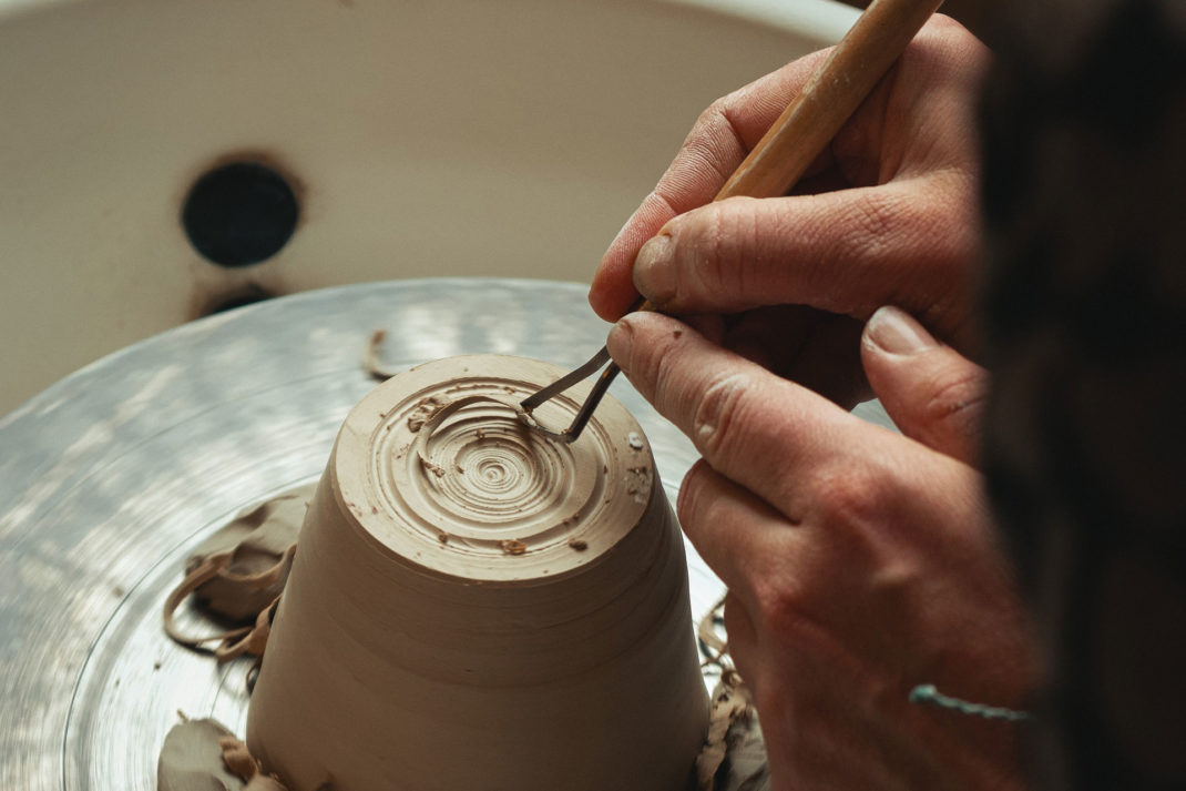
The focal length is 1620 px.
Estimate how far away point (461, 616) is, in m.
0.235
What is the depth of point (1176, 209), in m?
0.137
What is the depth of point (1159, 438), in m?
0.138
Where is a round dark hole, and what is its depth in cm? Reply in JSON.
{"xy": [239, 214], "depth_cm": 44.4}
